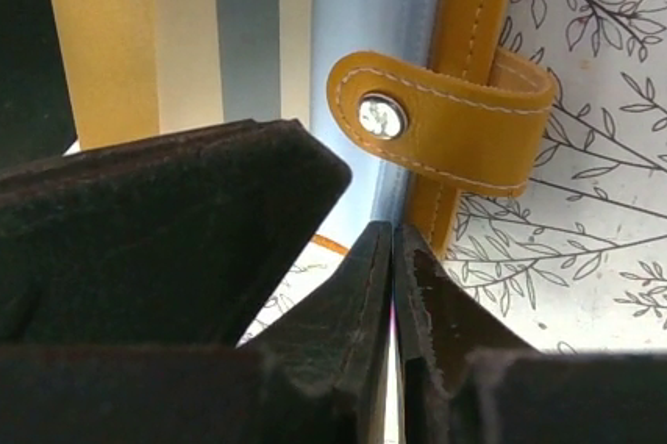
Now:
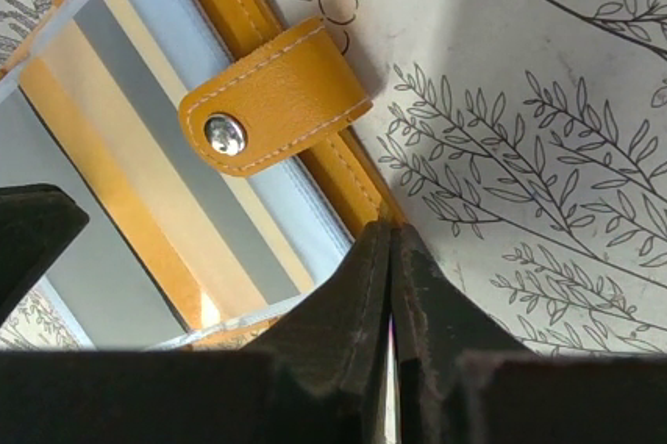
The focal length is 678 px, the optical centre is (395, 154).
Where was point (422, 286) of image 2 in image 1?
on the gripper
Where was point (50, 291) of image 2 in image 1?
hidden
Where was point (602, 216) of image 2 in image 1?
hidden
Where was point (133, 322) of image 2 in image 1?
hidden
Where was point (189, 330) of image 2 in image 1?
hidden
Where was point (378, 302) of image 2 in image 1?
on the gripper
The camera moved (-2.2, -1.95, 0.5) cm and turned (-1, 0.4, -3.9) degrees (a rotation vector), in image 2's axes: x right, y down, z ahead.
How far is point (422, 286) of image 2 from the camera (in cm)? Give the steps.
Same point in image 1: it moves with the camera, so can't triangulate
Estimated depth ≈ 10.3 cm
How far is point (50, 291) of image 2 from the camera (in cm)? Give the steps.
Same point in image 1: hidden, so can't triangulate
Estimated depth ≈ 22.3 cm
